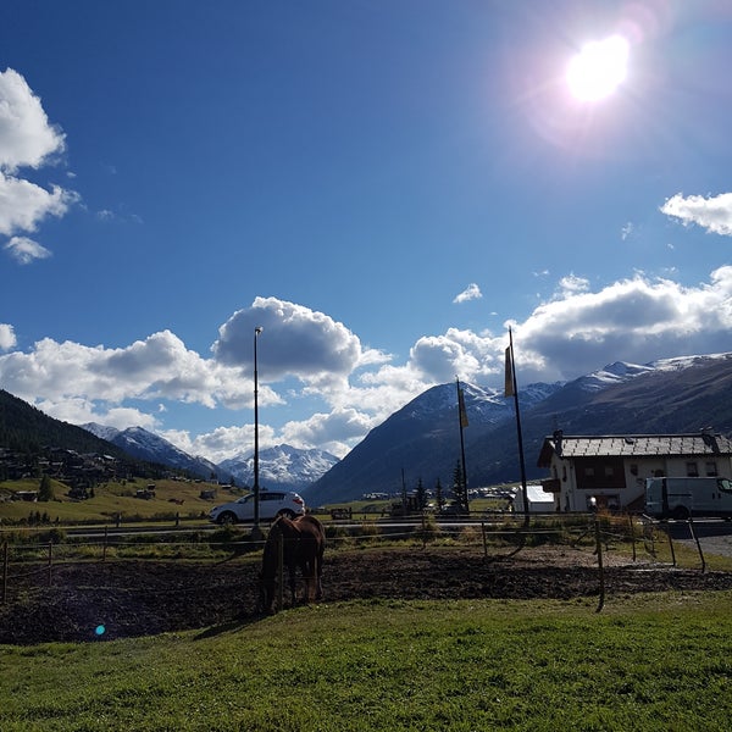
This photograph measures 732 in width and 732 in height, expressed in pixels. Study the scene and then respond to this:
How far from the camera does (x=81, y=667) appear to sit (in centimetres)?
1048

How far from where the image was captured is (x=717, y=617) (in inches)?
433

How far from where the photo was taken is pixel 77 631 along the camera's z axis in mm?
13703

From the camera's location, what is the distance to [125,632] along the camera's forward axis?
525 inches

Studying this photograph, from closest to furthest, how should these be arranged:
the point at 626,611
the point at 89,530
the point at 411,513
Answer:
the point at 626,611
the point at 89,530
the point at 411,513

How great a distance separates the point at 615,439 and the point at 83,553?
47.5m

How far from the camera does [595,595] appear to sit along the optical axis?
14500mm

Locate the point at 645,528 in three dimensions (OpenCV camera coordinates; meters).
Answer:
(12.33, 7.17, 28.06)

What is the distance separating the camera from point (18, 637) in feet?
43.5

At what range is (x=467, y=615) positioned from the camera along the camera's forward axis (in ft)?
40.6

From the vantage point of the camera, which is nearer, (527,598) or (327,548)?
(527,598)

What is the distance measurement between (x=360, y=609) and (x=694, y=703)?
785 cm

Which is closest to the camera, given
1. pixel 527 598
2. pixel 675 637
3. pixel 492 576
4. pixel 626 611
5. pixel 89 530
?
pixel 675 637

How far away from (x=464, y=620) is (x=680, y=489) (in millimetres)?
35470

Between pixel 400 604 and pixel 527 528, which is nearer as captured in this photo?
pixel 400 604

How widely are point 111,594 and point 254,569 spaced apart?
19.4ft

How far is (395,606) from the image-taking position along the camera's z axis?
45.3ft

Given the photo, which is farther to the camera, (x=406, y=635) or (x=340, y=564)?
(x=340, y=564)

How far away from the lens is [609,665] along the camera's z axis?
27.7 ft

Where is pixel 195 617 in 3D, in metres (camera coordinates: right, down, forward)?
(-3.81, 5.63, 14.25)

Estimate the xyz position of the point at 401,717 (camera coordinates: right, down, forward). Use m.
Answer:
(0.41, 3.98, 7.21)

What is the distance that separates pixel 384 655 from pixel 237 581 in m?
11.0

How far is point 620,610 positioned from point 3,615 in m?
13.9
